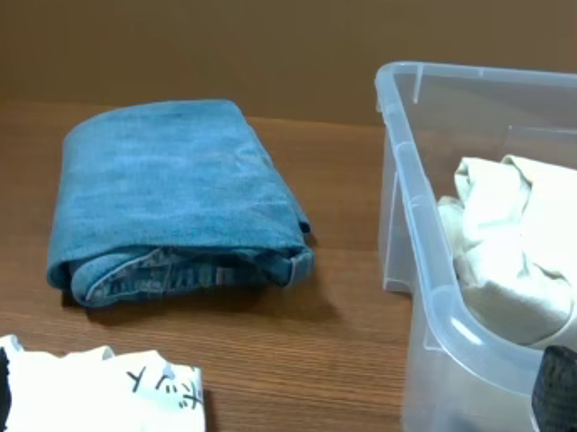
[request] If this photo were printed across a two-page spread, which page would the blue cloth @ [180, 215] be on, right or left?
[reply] Left.
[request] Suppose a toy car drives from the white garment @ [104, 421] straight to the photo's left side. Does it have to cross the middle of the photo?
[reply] No.
